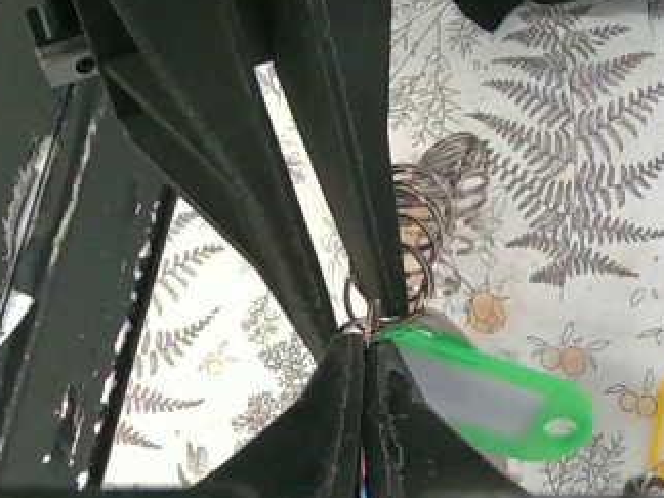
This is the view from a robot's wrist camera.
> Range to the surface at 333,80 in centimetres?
14.7 centimetres.
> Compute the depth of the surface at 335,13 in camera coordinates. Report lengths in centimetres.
14.3 centimetres.
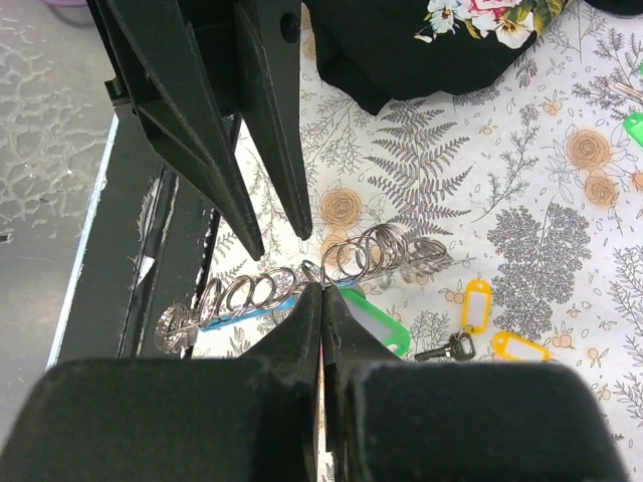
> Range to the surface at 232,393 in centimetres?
3.2 centimetres.
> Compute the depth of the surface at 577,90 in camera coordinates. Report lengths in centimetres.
37.7 centimetres.
